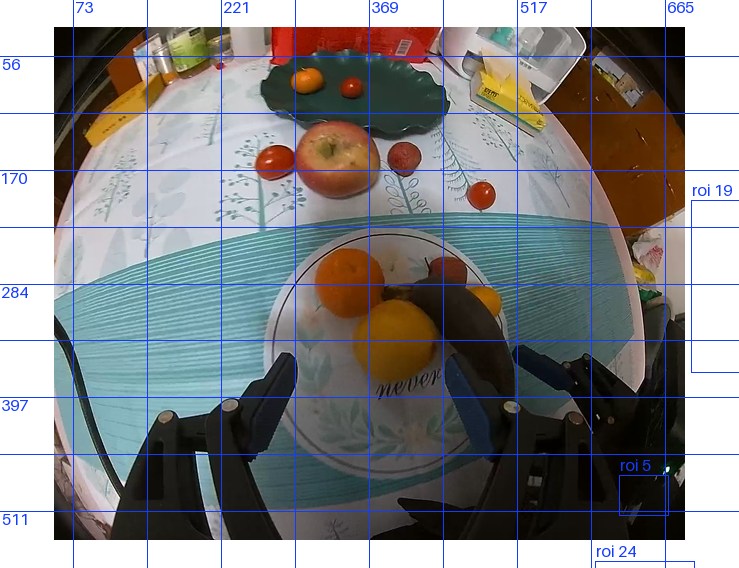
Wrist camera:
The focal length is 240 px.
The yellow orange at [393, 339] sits 134 millimeters from the camera.
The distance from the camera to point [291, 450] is 149 millimeters.
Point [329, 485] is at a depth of 146 millimeters.
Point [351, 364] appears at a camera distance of 172 millimeters.
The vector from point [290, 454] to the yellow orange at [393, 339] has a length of 122 millimeters.
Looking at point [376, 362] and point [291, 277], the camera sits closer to point [376, 362].
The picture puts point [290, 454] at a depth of 148 millimeters.
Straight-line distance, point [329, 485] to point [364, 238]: 204 millimeters.
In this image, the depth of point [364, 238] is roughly 195 millimeters.
